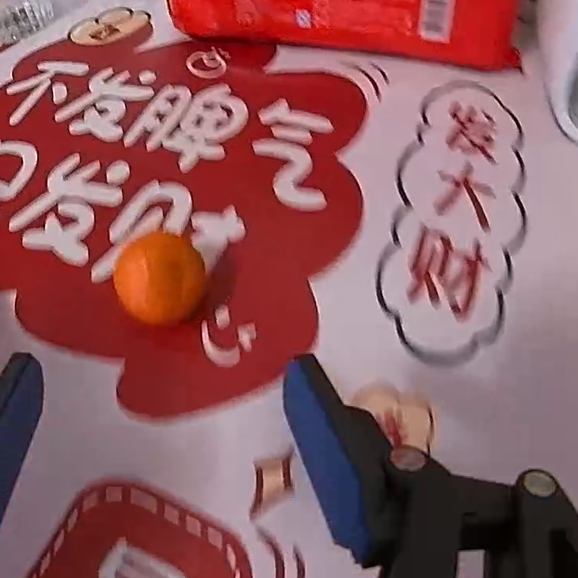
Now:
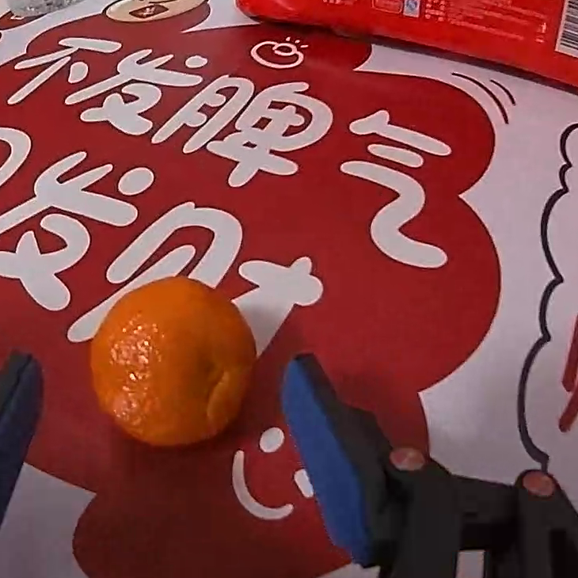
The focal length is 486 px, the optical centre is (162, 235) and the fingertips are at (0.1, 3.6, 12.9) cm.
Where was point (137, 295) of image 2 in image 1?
[131, 246]
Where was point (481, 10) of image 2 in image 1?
[357, 16]
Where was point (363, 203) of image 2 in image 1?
[268, 170]
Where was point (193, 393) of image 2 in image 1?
[173, 296]
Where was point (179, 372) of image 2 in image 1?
[163, 288]
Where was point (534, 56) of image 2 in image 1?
[403, 43]
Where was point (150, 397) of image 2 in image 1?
[148, 304]
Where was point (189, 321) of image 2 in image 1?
[165, 258]
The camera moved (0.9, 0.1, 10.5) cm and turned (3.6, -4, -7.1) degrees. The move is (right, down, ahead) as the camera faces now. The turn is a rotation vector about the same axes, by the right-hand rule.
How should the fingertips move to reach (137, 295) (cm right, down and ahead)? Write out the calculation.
Same point in image 1: (131, 246)
Lens distortion: too large to triangulate
Depth ≈ 12.5 cm
Right of the camera = (x − centre x) × depth / focal length = (137 − 162) × 12.5 / 486 = -0.6 cm
Down from the camera = (y − centre y) × depth / focal length = (295 − 235) × 12.5 / 486 = 1.5 cm
From the fingertips = (right, down, depth) − fingertips = (-0.6, 1.5, 12.5) − (0.1, 3.6, 12.9) = (-0.7, -2.1, -0.4) cm
If I closed now, would that point be between the fingertips? no
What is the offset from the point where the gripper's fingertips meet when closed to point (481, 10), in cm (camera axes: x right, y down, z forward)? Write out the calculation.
Same point in image 1: (357, 16)
Lens distortion: too large to triangulate
Depth ≈ 20.1 cm
Right of the camera ≈ 17.3 cm
Down from the camera ≈ -12.3 cm
From the fingertips = (right, down, depth) − fingertips = (17.3, -12.3, 20.1) − (0.1, 3.6, 12.9) = (17.2, -15.9, 7.2) cm
If I closed now, would that point be between the fingertips? no
